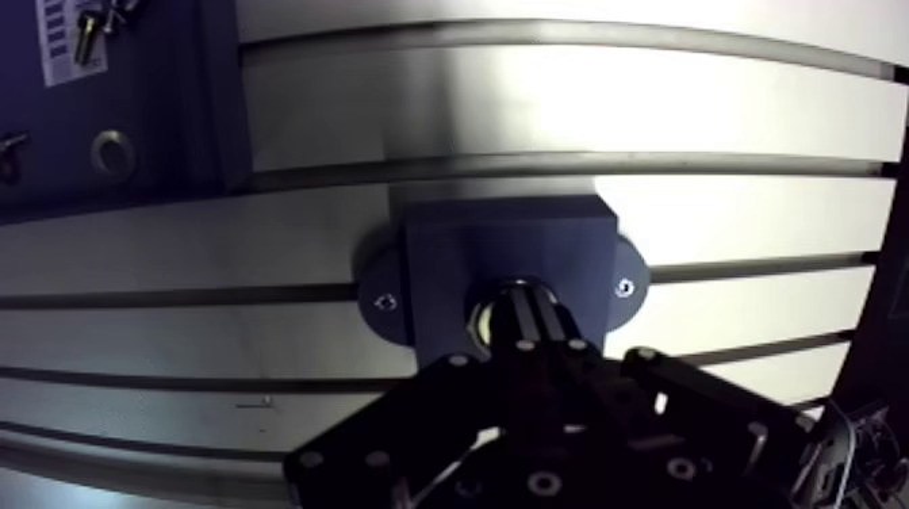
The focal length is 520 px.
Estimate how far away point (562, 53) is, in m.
0.172
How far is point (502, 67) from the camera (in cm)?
17.5
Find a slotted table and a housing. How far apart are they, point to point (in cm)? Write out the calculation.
Slotted table: pixel (541, 100), depth ≈ 18.0 cm
Housing: pixel (503, 241), depth ≈ 17.6 cm
Gap across the image ≈ 5.4 cm
Depth gap = 18.0 − 17.6 = 0.4 cm
Straight-line distance = √(gap across the image² + depth gap²) = √(5.4² + 0.4²) = 5.4 cm
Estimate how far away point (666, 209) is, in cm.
19.8
